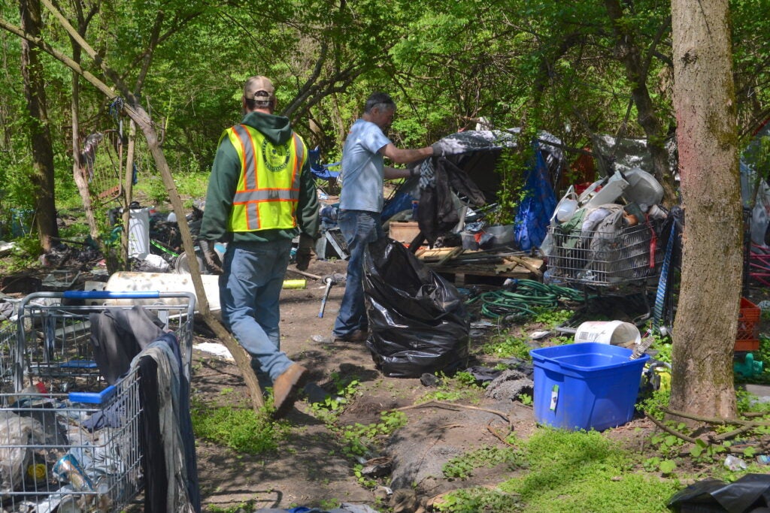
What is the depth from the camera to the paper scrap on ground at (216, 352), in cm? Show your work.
Opposite edges: (192, 345), (234, 360)
Actual span parallel to the image plane ≈ 37.2 cm
Span in pixels = √((234 - 192)² + (360 - 345)²) = 45 px
Focal length ≈ 780 px
Depth = focal length · actual span / span in pixels = 780 · 37.2 / 45 = 644.8 cm
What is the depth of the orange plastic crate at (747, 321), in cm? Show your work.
Opposite edges: (748, 299), (742, 352)
Actual span parallel to the image plane ≈ 37.8 cm
Span in pixels = √((748 - 742)² + (352 - 299)²) = 53 px
Depth = focal length · actual span / span in pixels = 780 · 37.8 / 53 = 556.3 cm
